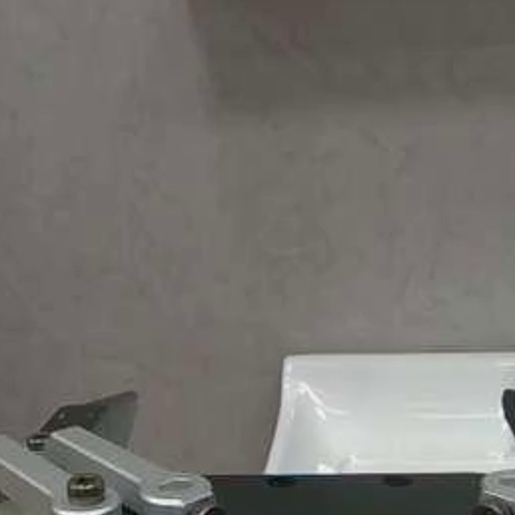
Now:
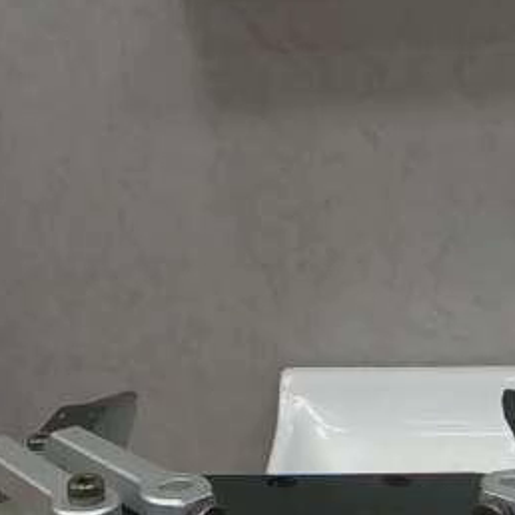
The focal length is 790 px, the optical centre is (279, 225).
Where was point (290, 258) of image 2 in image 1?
[292, 251]
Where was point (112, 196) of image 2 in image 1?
[123, 193]
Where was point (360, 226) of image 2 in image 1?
[358, 220]
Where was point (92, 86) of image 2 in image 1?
[104, 89]
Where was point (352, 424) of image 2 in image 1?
[351, 407]
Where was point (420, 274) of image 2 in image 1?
[415, 265]
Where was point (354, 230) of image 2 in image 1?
[352, 224]
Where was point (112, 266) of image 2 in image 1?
[123, 259]
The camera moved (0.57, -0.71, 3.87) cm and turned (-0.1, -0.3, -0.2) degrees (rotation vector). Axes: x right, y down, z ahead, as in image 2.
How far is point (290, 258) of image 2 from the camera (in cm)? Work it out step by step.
Same point in image 1: (292, 251)
Lens distortion: small
Without the rotation = (292, 251) rotated by (0.1, 0.3, 0.2) degrees = (296, 250)
Parallax in y = 250 − 258 = -8 px, too small to triangulate
Depth ≈ 71.4 cm
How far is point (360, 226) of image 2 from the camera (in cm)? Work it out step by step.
Same point in image 1: (358, 220)
Lens distortion: small
Without the rotation = (358, 220) rotated by (0.1, 0.3, 0.2) degrees = (362, 219)
Parallax in y = 219 − 226 = -7 px, too small to triangulate
Depth ≈ 70.0 cm
